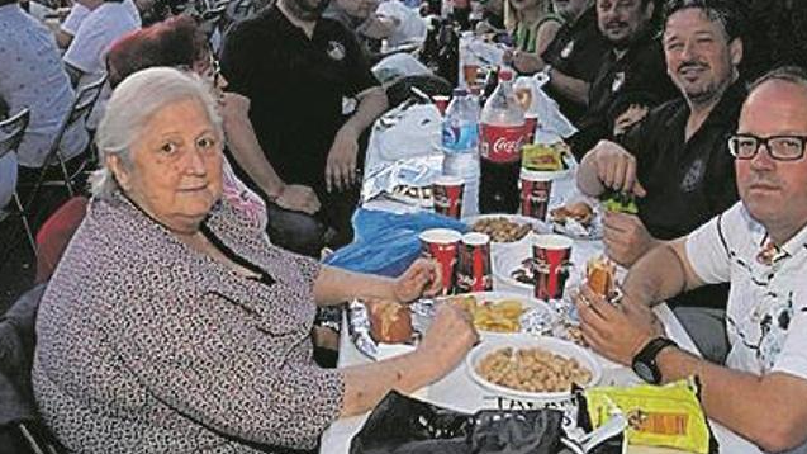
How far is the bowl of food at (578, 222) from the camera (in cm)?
297.9
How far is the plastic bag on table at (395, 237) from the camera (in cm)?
277.0
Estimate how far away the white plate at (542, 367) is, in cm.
211.1
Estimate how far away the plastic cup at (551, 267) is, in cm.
241.2
